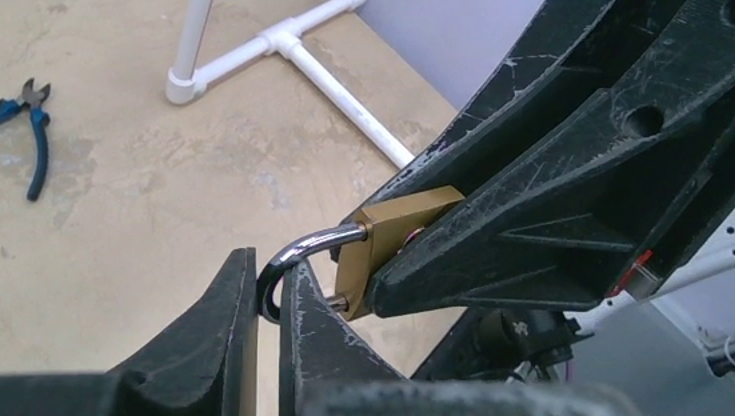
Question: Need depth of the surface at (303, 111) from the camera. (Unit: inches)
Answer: 30.5 in.

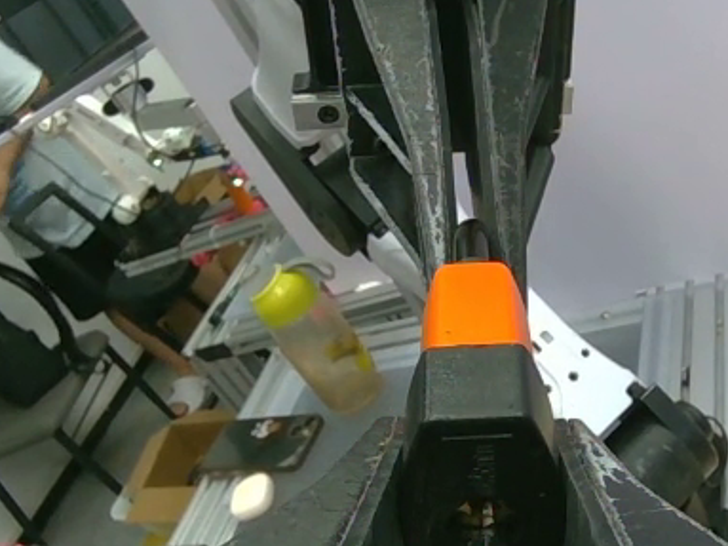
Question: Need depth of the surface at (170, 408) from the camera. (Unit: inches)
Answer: 107.8 in.

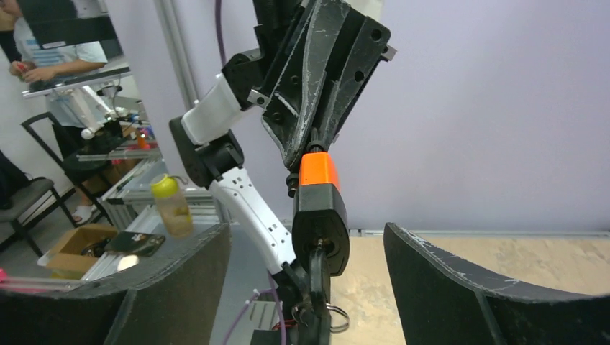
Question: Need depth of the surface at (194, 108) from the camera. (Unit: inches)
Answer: 18.9 in.

